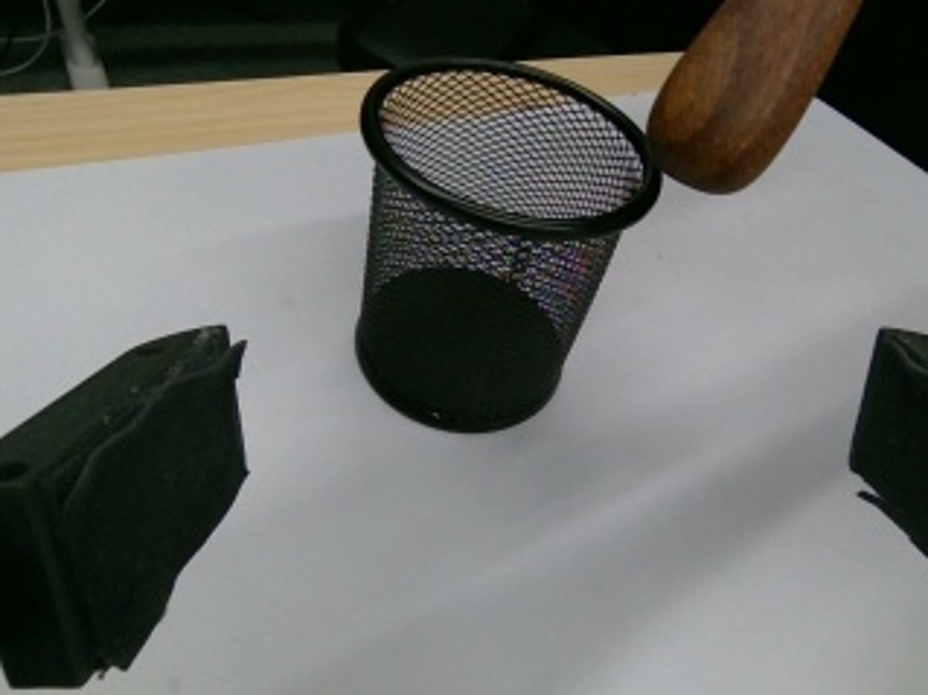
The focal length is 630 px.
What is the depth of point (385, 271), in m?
0.197
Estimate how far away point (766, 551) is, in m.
0.227
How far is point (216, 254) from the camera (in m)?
0.260
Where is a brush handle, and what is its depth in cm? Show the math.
Pixel: (752, 65)
Endpoints: (691, 44), (803, 111)
Span in the image = sqrt((803 - 691)^2 + (111 - 44)^2) = 131 px
Actual span ≈ 2.8 cm
Distance from the camera = focal length * actual span / span in the image = 630 * 2.8 / 131 = 13.5 cm
